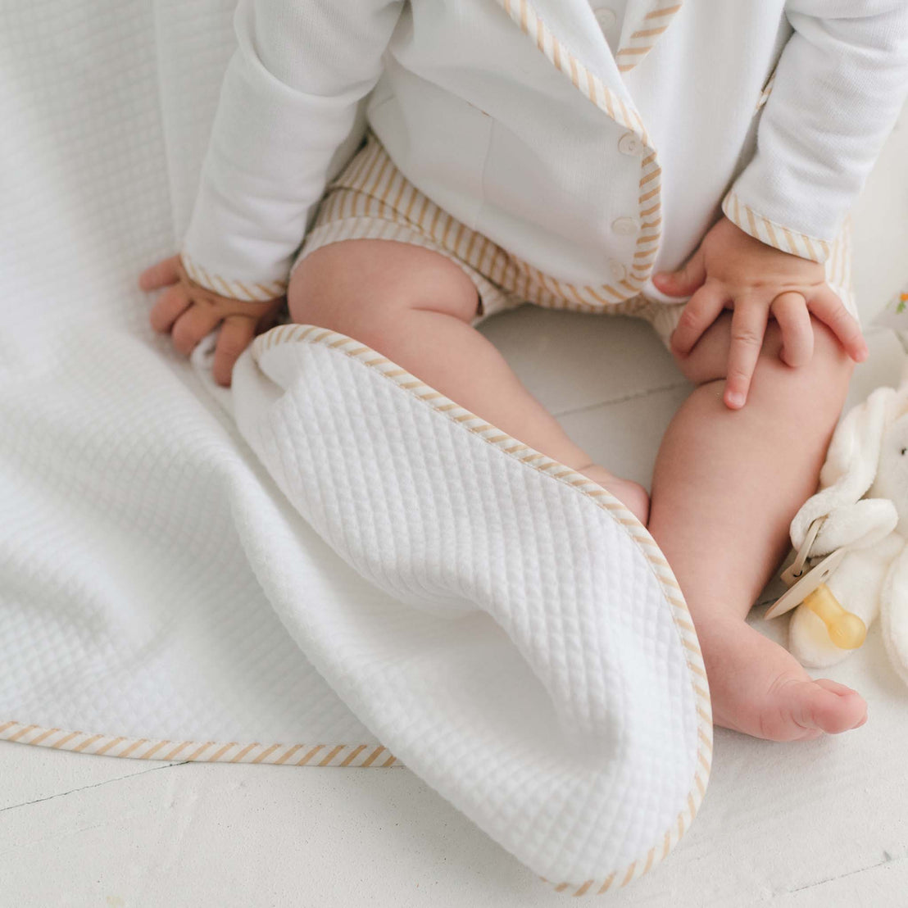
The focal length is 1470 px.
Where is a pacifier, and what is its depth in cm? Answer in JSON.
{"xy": [819, 594], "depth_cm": 79.6}
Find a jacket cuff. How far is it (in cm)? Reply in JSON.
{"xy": [774, 230], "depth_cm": 82.0}
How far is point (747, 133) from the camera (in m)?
0.84
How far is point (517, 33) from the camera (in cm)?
77.7
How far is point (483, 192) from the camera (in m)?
0.86
